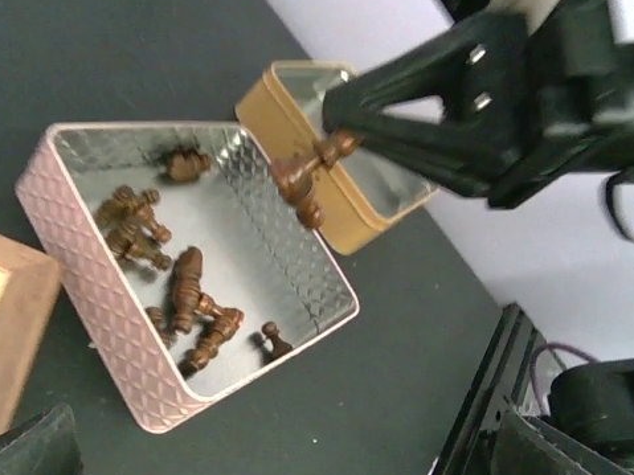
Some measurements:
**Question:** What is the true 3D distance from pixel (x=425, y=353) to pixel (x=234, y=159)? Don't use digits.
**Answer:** ten inches

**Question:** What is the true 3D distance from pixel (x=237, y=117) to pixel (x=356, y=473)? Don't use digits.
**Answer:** thirteen inches

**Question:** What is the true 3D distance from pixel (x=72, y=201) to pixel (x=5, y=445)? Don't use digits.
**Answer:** eight inches

